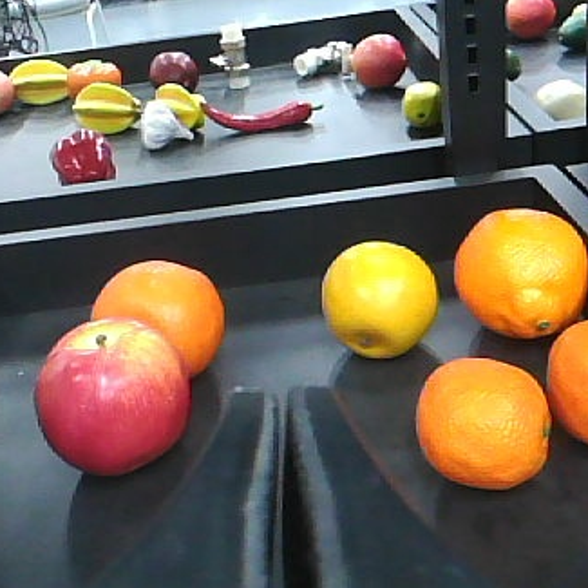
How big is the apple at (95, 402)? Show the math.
Actual size ~ 9.1 cm
Opposite edges: (41, 430), (179, 361)
Size in the image = sqrt((179 - 41)**2 + (430 - 361)**2) = 154 px
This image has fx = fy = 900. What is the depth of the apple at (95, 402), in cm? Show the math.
Distance from the camera = focal length * actual size / size in the image = 900 * 9.1 / 154 = 53.2 cm
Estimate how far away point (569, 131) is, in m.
0.849
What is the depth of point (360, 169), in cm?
87.7
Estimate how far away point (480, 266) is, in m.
0.633
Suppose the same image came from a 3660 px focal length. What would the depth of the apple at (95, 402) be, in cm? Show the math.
Distance from the camera = focal length * actual size / size in the image = 3660 * 9.1 / 154 = 216.3 cm
